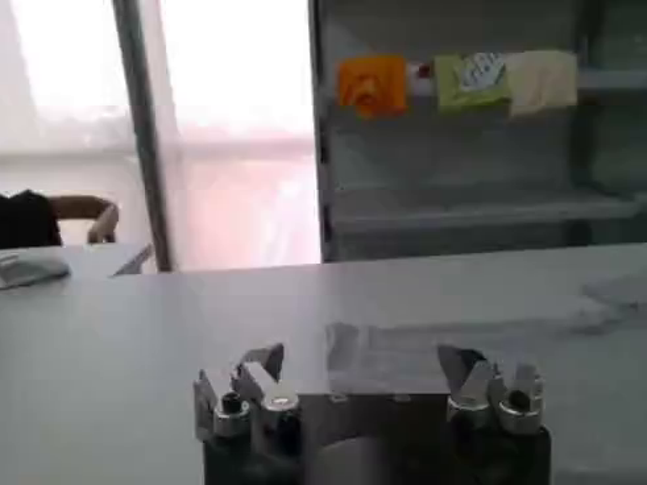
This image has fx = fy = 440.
Prompt: I'd like the distance from the camera to the spot at (423,301).
Response: approx. 54.5 cm

Prompt: distance the shirt at (407,345) and the spot at (293,42)
Response: approx. 143.0 cm

Prompt: Does the spot at (293,42) lie farther from the camera than the shirt at (407,345)?
Response: yes

Prompt: Which is closer: the spot at (331,311), the spot at (287,136)?
Response: the spot at (331,311)

Prompt: Depth-wise, how much farther is the spot at (301,235) than the spot at (116,432)?
Response: approx. 145.1 cm

Prompt: How far from the camera would you say the spot at (601,206) is?
Response: approx. 122.4 cm

